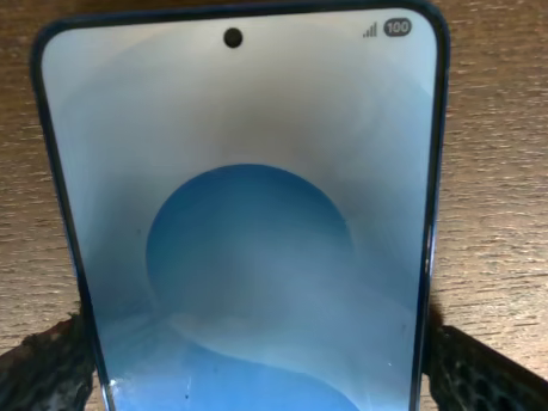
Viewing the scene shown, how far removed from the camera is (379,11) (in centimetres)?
6.8

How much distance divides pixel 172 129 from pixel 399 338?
0.067m

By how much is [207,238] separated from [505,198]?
68 millimetres

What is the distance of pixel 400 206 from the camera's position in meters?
0.078

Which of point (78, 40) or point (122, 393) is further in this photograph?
point (122, 393)

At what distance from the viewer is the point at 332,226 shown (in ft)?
0.260

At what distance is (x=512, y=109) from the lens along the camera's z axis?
8.3cm

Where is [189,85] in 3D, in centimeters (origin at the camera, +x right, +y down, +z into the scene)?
(-1.6, -2.2, 7.1)

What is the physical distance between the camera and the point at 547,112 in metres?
0.083

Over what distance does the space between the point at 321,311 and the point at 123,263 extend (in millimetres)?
44

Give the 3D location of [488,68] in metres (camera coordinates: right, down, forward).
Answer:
(0.045, -0.028, 0.081)

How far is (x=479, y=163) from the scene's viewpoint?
86 mm

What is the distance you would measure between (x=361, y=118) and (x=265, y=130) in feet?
0.059

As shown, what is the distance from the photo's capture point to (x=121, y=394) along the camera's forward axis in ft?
0.300

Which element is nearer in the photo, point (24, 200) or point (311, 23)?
point (311, 23)

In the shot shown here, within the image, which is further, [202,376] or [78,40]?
[202,376]

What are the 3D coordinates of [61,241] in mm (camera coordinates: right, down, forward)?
(-51, 9, 92)

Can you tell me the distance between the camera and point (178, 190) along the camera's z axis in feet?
0.252

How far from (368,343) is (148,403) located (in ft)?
0.178

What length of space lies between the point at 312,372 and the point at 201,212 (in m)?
0.046

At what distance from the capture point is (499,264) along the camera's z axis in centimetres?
9.3
